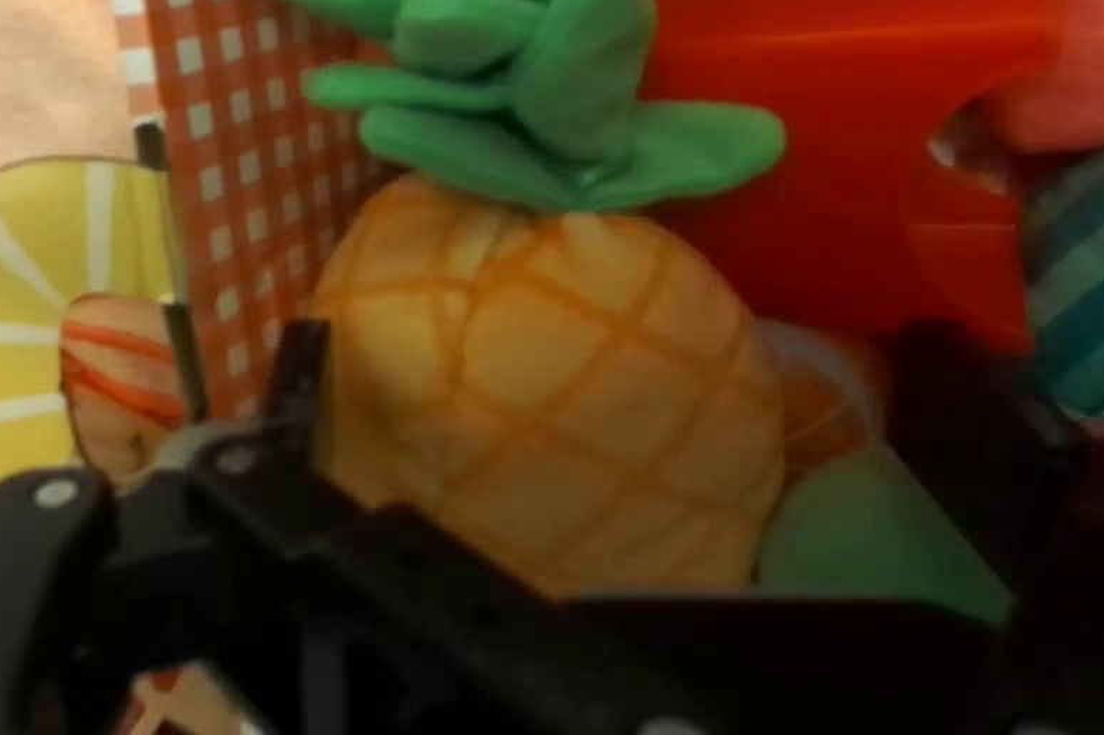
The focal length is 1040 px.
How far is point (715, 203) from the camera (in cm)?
17.6
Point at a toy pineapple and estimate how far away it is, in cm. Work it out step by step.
Pixel: (559, 406)
Endpoints: (380, 192), (780, 131)
Size in the image = sqrt((780 - 380)^2 + (192 - 131)^2) = 405 px
True size: about 6.3 cm
Depth = focal length * true size / size in the image = 1040 * 6.3 / 405 = 16.2 cm
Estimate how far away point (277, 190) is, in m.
0.188
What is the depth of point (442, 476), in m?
0.154
